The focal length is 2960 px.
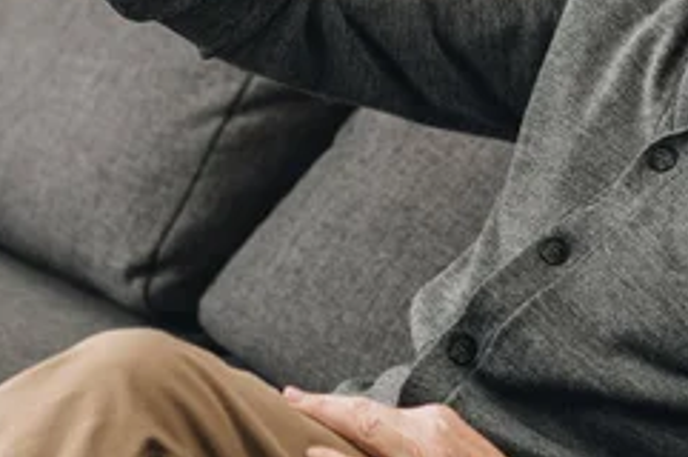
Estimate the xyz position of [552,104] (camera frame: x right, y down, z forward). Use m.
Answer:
(0.15, -0.09, 2.13)

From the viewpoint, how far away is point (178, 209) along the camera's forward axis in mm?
2599

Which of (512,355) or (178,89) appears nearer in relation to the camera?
(512,355)

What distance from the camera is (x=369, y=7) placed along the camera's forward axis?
2.18 m

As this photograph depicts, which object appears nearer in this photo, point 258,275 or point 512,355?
point 512,355

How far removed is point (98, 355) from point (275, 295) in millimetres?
631

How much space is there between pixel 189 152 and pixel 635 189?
0.69 m

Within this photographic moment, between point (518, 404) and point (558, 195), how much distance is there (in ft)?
0.52

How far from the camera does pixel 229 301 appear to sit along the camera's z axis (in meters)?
2.53

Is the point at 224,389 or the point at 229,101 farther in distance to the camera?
the point at 229,101

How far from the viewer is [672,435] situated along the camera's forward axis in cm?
195

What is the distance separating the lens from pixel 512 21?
2.19 meters

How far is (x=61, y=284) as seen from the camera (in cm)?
273

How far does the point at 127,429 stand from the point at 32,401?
73 millimetres

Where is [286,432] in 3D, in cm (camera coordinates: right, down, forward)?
(-4, 13, 186)

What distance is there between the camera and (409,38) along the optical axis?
218 centimetres

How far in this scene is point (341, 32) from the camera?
7.17 ft

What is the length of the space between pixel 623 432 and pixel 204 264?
715 millimetres

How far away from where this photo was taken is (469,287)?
2.11m

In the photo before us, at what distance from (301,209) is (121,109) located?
0.76 feet

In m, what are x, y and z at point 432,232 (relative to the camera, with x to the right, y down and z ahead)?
(0.07, 0.00, 2.38)
